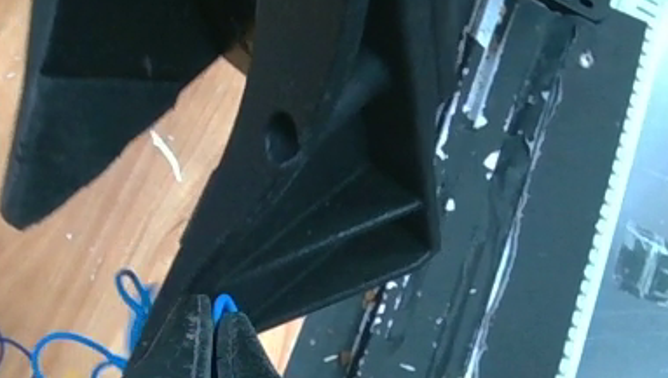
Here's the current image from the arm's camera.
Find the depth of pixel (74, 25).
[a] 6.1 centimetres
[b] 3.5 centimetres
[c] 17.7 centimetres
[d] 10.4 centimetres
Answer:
c
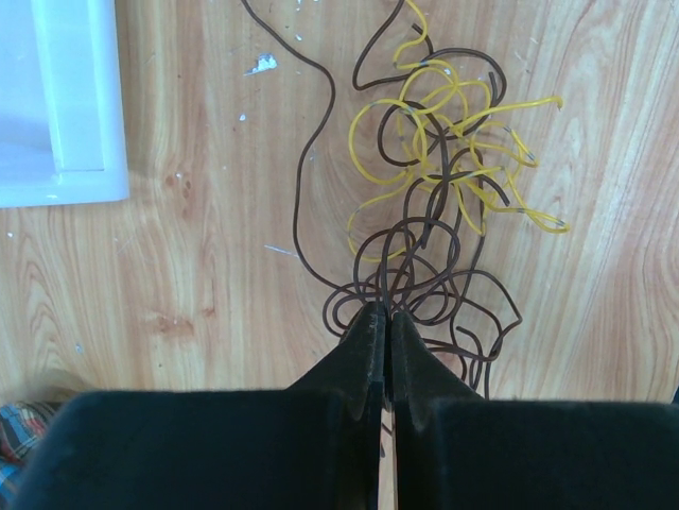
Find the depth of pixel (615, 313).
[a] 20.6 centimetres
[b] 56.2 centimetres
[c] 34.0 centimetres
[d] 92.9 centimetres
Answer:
a
